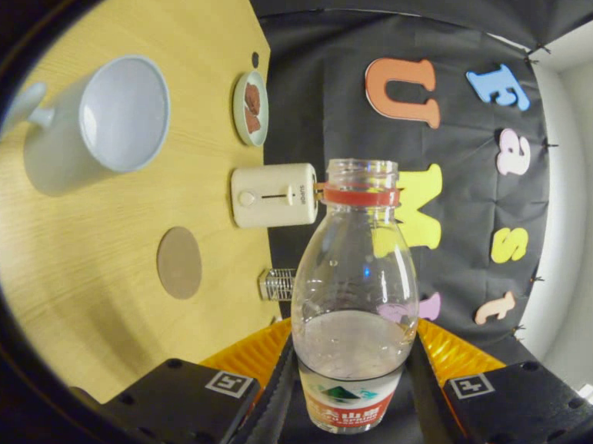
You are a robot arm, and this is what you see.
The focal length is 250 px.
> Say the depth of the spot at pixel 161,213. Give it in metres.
0.247 m
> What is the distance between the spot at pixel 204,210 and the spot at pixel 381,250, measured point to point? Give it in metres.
0.307 m
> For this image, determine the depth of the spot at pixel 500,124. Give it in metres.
0.751 m
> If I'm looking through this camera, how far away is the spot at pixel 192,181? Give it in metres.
0.317 m
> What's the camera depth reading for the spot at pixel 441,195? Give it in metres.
0.815 m
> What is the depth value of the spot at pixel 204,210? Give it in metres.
0.348 m
